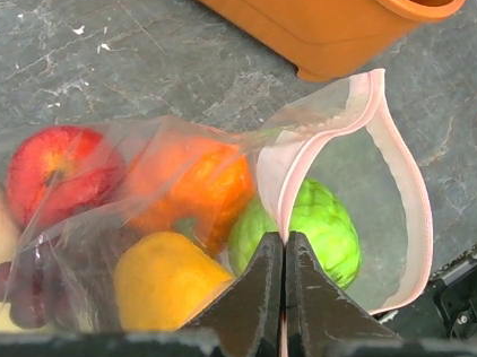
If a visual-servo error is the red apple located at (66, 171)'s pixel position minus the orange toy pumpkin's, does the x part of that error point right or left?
left
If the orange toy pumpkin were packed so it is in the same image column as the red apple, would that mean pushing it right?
no
